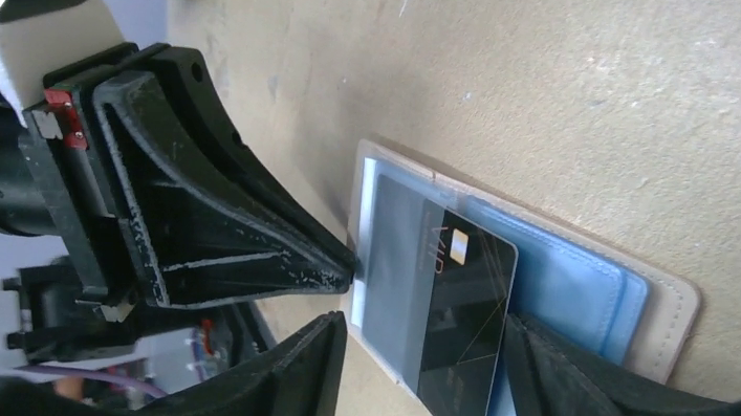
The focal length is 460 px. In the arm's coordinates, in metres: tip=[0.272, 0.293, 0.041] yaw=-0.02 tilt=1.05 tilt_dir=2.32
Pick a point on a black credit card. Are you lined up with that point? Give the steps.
Black credit card: at (467, 256)
Where the gripper would land, going straight down: (474, 291)
Gap right in the image ~ -0.003 m
Gap up in the image ~ 0.012 m
Image right, in the arm's axes = (cos(yaw), sin(yaw)) = (cos(-0.02), sin(-0.02)) = (1.000, -0.020)
Image up, in the arm's axes = (-sin(yaw), cos(yaw)) = (0.020, 1.000)
Move = gap right * image right + gap up * image up = -0.003 * (1.000, -0.020) + 0.012 * (0.020, 1.000) = (-0.003, 0.012) m
Target = tip + move = (0.272, 0.293) + (-0.003, 0.012) = (0.269, 0.305) m
Length of the move = sqrt((-0.003)**2 + 0.012**2) = 0.012 m
Lined up (within 0.02 m)? 0.012 < 0.02, so yes
